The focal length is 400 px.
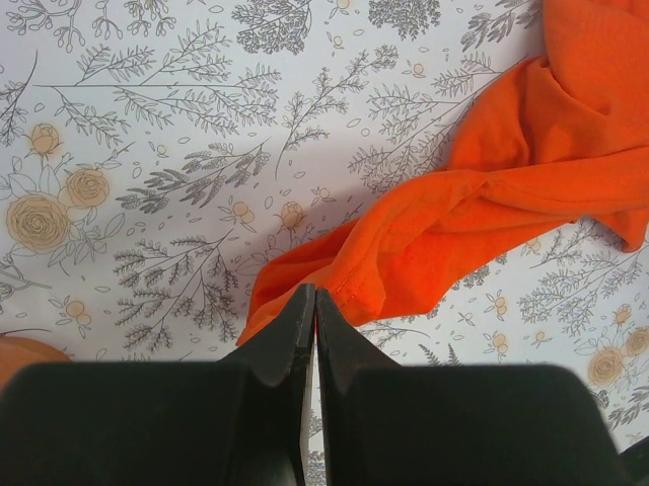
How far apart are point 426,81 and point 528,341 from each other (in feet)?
0.820

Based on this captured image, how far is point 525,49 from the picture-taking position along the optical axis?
0.309 metres

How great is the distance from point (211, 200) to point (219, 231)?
2.3cm

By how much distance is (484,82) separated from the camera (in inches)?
12.12

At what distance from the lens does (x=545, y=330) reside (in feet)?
1.200

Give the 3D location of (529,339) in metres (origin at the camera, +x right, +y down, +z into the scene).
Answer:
(0.197, 0.086, 0.365)

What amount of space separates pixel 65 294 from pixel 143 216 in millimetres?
79

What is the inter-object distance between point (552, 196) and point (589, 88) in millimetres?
78

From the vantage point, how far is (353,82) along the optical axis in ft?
0.950

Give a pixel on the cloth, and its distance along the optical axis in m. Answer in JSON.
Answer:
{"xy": [487, 203], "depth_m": 0.278}

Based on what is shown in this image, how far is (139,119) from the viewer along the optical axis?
10.56 inches

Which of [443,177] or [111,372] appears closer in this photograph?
[111,372]

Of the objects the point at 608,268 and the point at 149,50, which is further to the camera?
the point at 608,268

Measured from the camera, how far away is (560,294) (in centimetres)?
36.1

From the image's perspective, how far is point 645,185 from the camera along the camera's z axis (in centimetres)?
29.2

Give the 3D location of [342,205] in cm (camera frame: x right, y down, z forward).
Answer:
(2.0, -3.2, 30.6)

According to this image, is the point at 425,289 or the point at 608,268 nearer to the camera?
the point at 425,289

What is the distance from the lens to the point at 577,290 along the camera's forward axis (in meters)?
0.364
